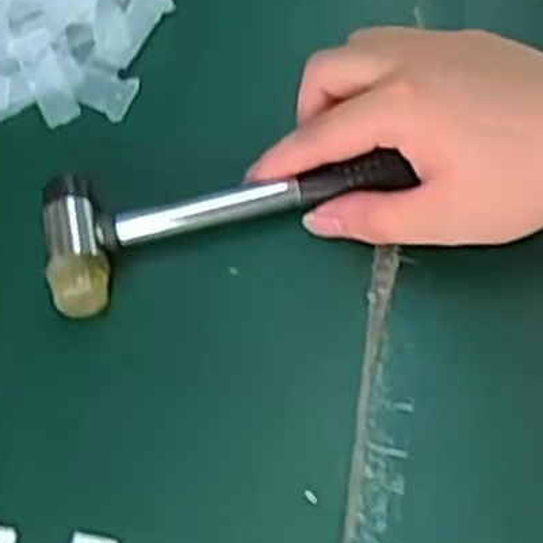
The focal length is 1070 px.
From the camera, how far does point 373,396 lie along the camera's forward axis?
1.360 ft

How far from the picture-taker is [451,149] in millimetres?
400

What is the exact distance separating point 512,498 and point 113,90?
25.1cm

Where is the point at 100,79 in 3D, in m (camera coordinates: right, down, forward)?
(-0.080, -0.090, 0.495)

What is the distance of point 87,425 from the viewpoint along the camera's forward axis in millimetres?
419

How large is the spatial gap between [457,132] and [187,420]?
0.15m

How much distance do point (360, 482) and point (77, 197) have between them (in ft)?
0.53

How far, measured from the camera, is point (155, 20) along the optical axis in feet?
1.69

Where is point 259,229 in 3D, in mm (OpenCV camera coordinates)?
(-5, -18, 453)

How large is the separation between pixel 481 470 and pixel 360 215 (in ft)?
0.35

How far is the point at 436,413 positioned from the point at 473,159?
0.10 metres

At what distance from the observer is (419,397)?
41.4cm

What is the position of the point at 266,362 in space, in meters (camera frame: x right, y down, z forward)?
(-0.002, 0.035, 0.428)

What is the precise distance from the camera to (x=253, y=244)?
0.45 meters

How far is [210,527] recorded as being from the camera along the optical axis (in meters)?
0.39

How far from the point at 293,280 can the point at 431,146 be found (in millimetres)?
82

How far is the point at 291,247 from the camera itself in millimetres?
449

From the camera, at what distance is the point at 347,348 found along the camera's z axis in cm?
42.7
